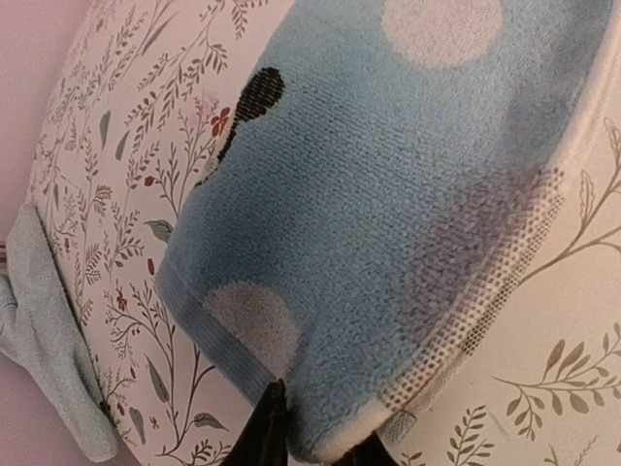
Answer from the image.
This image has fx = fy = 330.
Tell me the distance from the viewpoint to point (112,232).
About 203 mm
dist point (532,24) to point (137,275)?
About 232 mm
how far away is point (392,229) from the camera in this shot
About 98 mm
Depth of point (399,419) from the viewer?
About 108 mm
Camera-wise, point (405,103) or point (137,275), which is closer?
Point (405,103)
